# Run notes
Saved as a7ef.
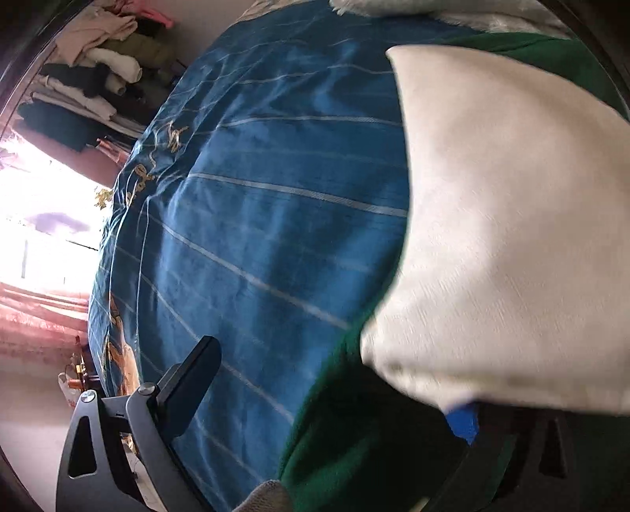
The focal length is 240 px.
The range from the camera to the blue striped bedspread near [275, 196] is 17 centimeters.
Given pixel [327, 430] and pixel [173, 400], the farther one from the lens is pixel [327, 430].
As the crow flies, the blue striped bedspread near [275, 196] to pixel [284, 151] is 4 centimeters.
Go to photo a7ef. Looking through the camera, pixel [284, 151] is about 18 centimeters away.
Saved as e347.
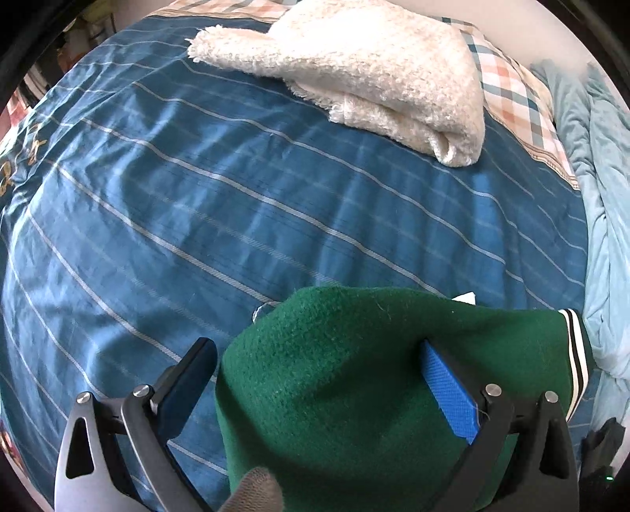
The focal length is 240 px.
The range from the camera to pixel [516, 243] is 21 centimeters.
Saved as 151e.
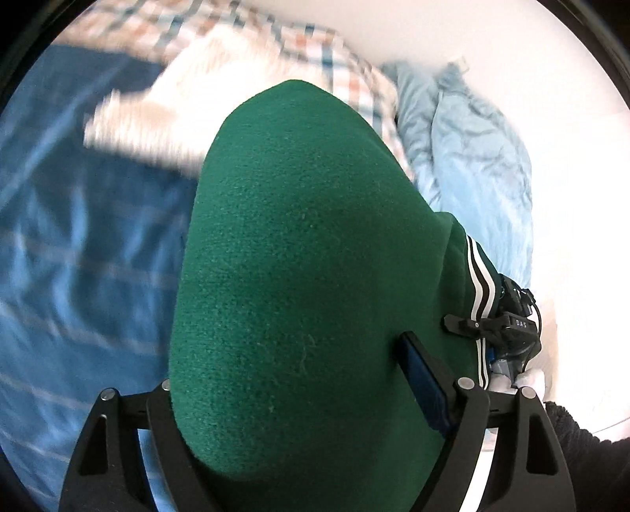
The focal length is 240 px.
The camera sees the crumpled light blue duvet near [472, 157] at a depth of 67 centimeters.
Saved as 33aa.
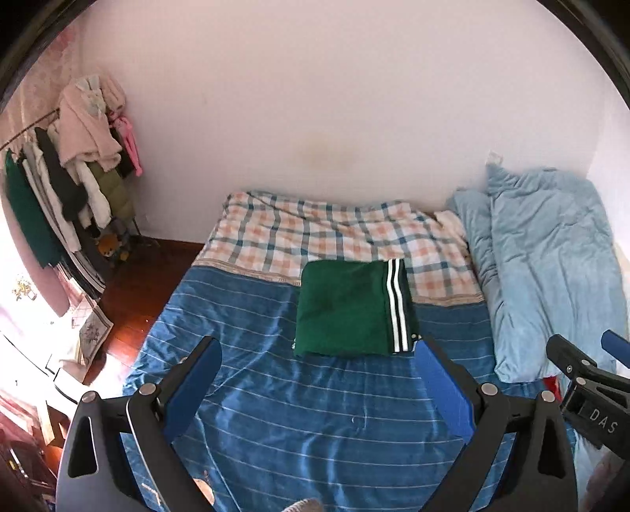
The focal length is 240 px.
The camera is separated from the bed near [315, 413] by 50 centimeters.
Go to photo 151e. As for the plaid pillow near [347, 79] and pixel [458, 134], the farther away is pixel [458, 134].
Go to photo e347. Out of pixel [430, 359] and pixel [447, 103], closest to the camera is pixel [430, 359].
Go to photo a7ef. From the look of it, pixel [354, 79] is 16 centimeters from the camera.
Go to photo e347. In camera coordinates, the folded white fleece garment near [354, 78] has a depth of 15 centimeters.
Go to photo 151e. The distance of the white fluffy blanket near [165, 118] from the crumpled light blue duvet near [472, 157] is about 91 centimeters.
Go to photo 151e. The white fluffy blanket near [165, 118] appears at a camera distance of 17 centimeters.
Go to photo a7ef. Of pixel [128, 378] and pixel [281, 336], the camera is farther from pixel [128, 378].
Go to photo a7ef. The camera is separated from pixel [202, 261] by 19 centimeters.
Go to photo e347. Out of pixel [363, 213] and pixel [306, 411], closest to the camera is pixel [306, 411].
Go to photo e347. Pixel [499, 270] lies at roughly 19 centimeters from the camera.
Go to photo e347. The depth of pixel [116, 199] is 14 centimeters.
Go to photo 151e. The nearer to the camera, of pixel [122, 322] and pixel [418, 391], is pixel [418, 391].
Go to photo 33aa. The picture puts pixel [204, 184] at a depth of 115 centimeters.
